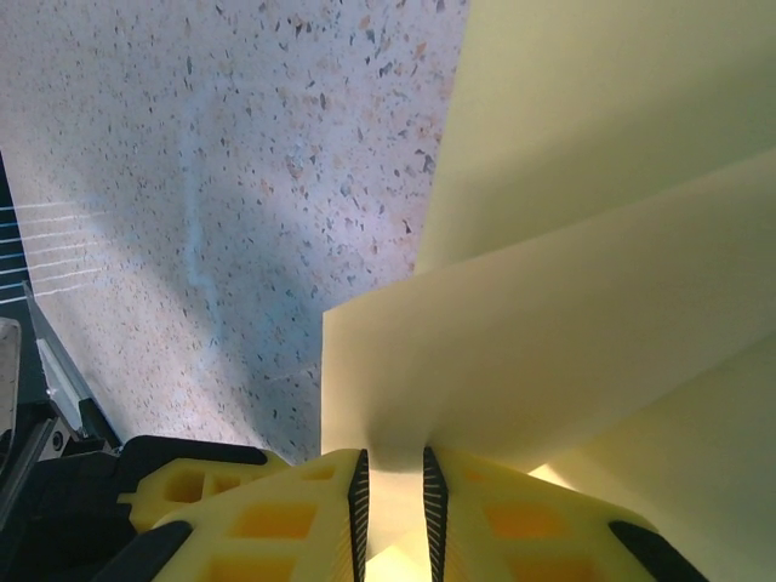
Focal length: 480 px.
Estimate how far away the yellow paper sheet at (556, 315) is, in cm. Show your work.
Physical size ≈ 3.6 cm
Endpoints: (521, 244), (610, 425)
Size in the image = √((610 - 521)² + (425 - 244)²) = 202 px
Distance from the camera = focal length × physical size / size in the image = 480 × 3.6 / 202 = 8.6 cm
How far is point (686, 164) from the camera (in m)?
0.07
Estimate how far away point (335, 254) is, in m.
0.13
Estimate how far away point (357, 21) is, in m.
0.10
